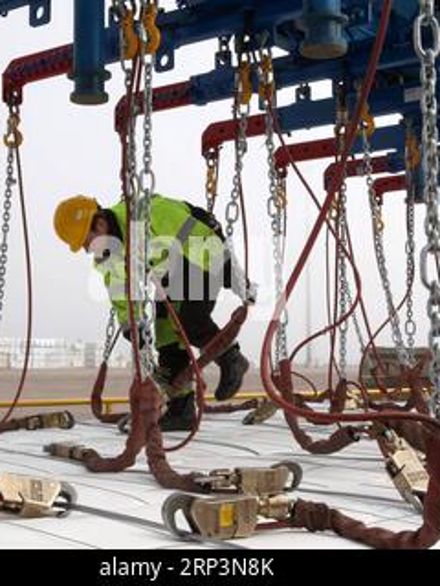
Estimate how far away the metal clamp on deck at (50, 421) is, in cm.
489.1
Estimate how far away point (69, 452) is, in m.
3.498
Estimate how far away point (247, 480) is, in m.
2.449
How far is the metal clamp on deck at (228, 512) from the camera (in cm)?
199.0
